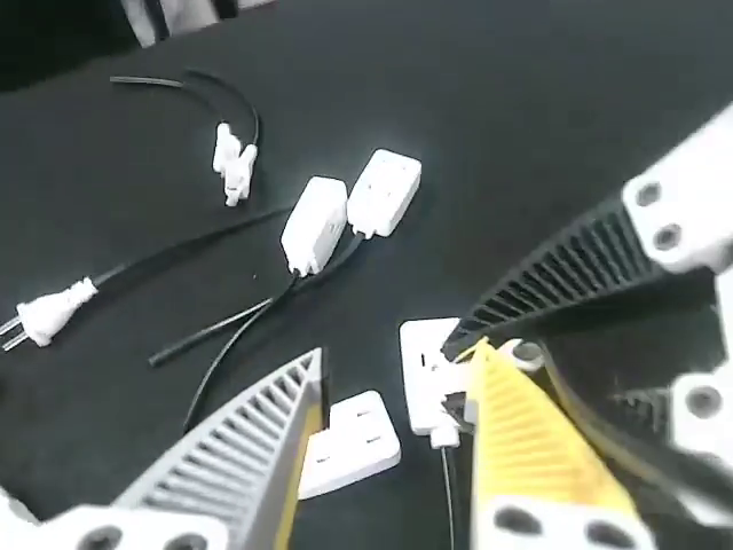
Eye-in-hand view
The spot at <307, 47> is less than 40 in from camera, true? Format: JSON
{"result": true}
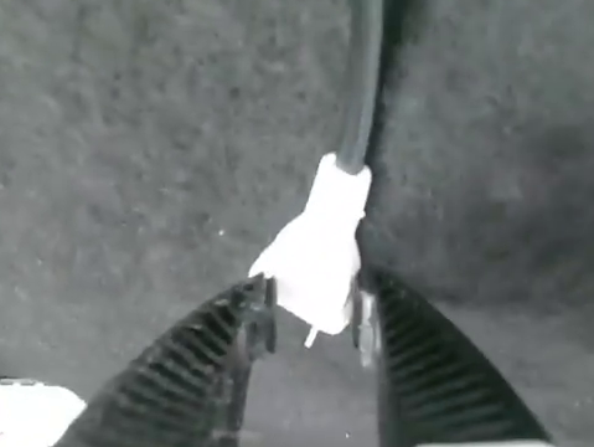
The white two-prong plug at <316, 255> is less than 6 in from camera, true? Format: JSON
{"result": true}
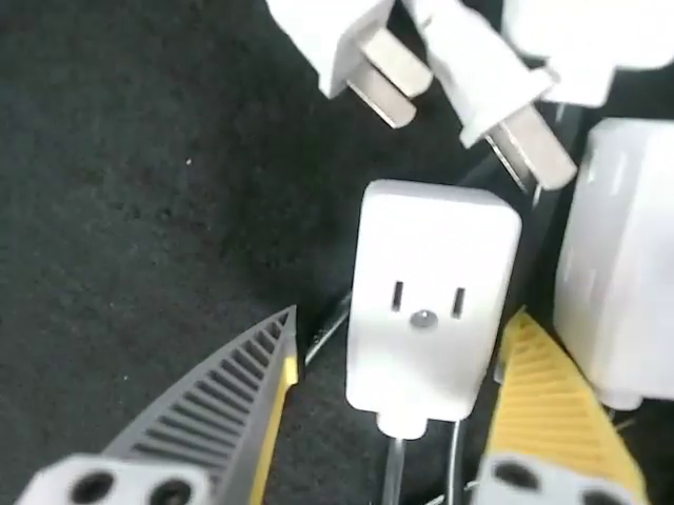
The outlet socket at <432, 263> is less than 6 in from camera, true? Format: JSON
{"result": true}
